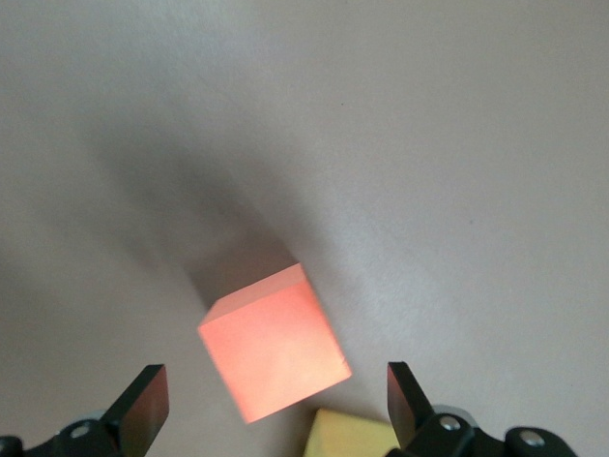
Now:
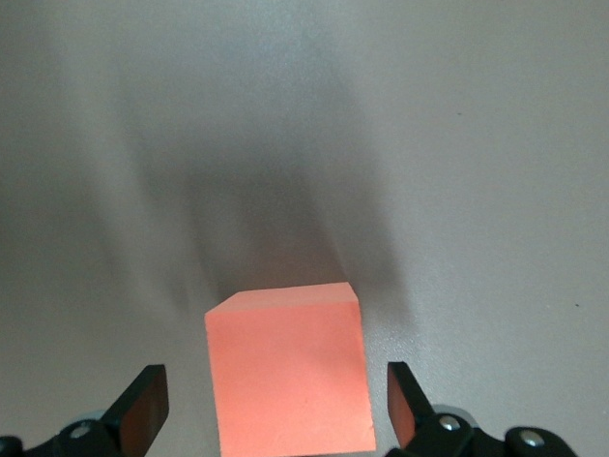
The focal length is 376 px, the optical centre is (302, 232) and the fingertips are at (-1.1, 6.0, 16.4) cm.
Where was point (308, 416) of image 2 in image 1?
[297, 371]
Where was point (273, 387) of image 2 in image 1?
[265, 360]
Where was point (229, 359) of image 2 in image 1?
[227, 352]
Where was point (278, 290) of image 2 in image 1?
[249, 288]
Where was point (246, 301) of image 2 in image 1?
[227, 306]
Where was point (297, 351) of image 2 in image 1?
[273, 329]
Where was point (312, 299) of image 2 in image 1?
[274, 288]
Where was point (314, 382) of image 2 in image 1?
[293, 347]
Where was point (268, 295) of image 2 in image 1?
[242, 295]
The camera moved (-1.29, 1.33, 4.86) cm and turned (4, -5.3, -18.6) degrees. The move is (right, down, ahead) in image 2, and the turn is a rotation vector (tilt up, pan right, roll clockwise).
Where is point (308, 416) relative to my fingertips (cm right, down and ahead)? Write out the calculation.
Same point in image 1: (297, 371)
Lens distortion: small
With the camera's turn undone = (297, 371) rotated by (-4, 5.3, 18.6) degrees = (282, 397)
Disparity in x = 282 - 308 = -26 px
Pixels from centre = 282 - 302 = -20 px
Depth = (focal length * move right - pixels from centre * move ahead) / disparity = (376 * (-1.29) - (-20) * 4.86) / (-26) = (-485.04 - (-97.2)) / (-26) = -387.84 / (-26) = 14.9 cm
Right of the camera = (x - centre x) * depth / focal length = (308 - 302) * 14.9 / 376 = 0.2 cm
Down from the camera = (y - centre y) * depth / focal length = (416 - 232) * 14.9 / 376 = 7.3 cm
From the fingertips = (right, down, depth) - fingertips = (0.2, 7.3, 14.9) - (-1.1, 6.0, 16.4) = (1.3, 1.3, -1.5) cm
Between the fingers? maybe
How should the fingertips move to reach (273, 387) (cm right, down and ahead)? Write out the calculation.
Same point in image 1: (265, 360)
Lens distortion: small
With the camera's turn undone = (265, 360) rotated by (-4, 5.3, 18.6) degrees = (255, 375)
Disparity in x = 255 - 273 = -18 px
Pixels from centre = 255 - 302 = -47 px
Depth = (focal length * move right - pixels from centre * move ahead) / disparity = (376 * (-1.29) - (-47) * 4.86) / (-18) = (-485.04 - (-228.42)) / (-18) = -256.62 / (-18) = 14.3 cm
Right of the camera = (x - centre x) * depth / focal length = (273 - 302) * 14.3 / 376 = -1.1 cm
Down from the camera = (y - centre y) * depth / focal length = (387 - 232) * 14.3 / 376 = 5.9 cm
From the fingertips = (right, down, depth) - fingertips = (-1.1, 5.9, 14.3) - (-1.1, 6.0, 16.4) = (0.0, -0.1, -2.1) cm
Between the fingers? yes
